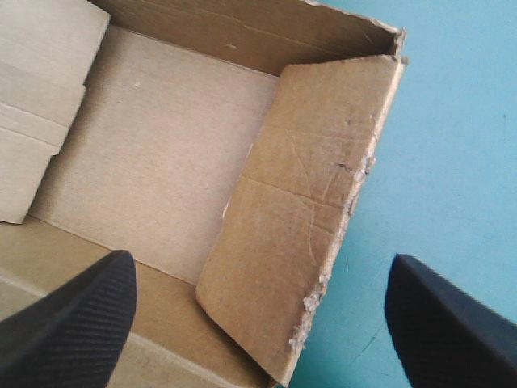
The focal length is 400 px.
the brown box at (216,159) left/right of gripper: Left.
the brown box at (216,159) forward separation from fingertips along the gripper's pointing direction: 18.3 cm.
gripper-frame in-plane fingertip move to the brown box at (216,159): 3.3 cm left, 2.2 cm down.
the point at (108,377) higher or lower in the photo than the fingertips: Lower.
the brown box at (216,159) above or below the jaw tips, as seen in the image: Above.
